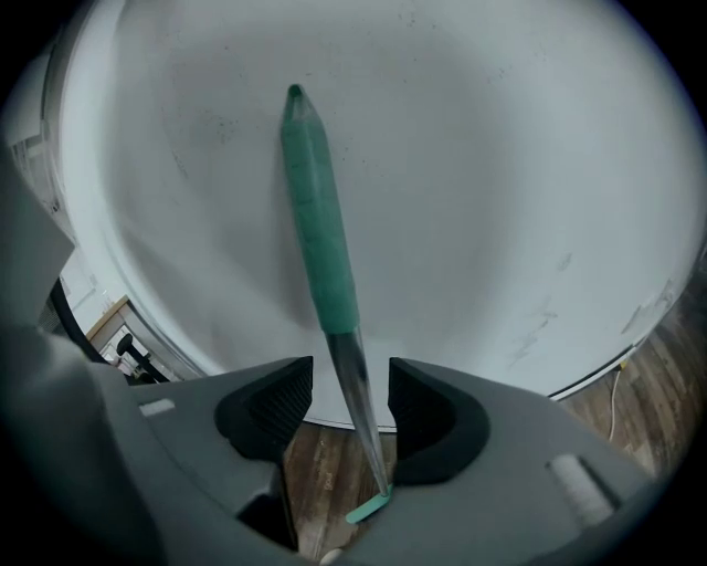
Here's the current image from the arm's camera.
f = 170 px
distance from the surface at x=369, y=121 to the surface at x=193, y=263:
18.4cm.
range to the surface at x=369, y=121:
6.4cm.
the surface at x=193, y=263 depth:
12.7cm.
